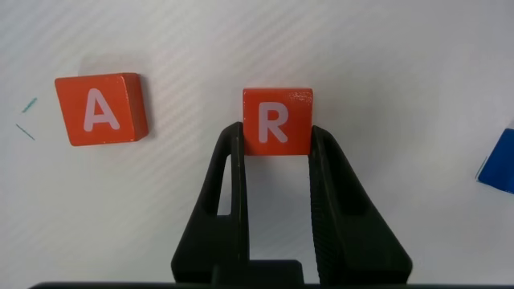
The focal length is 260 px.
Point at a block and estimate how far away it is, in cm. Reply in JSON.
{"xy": [100, 99], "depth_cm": 10.8}
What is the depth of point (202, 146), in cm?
13.0
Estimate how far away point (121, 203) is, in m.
0.14
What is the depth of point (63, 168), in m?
0.13
